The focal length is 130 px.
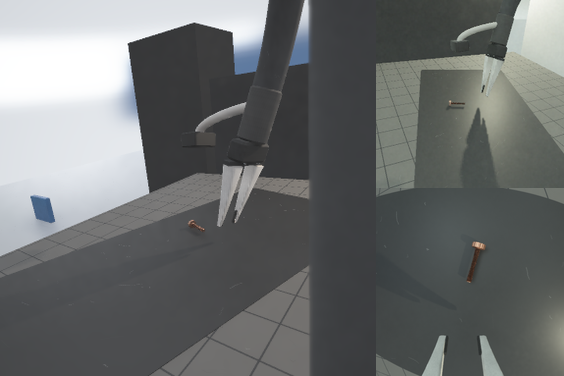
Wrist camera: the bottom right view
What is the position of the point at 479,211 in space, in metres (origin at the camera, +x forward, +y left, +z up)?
(0.137, -0.012, 0.082)

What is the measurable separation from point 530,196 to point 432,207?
12.4cm

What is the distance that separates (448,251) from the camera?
0.15 meters

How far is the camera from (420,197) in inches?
5.72

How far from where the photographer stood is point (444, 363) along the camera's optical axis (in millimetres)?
164

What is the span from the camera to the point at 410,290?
0.523ft

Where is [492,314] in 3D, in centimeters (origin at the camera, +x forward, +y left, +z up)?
(14.7, -2.6, -3.7)

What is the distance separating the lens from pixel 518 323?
14.3 cm

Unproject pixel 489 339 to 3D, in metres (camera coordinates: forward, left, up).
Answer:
(0.150, -0.024, -0.070)

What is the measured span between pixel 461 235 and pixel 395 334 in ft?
0.58

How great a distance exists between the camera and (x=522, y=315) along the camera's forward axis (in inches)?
5.57

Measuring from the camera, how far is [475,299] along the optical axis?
148 mm

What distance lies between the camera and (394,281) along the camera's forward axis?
162 mm

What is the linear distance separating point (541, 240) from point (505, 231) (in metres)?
0.04

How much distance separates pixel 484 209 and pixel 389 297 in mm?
175

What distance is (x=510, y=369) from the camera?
150 millimetres
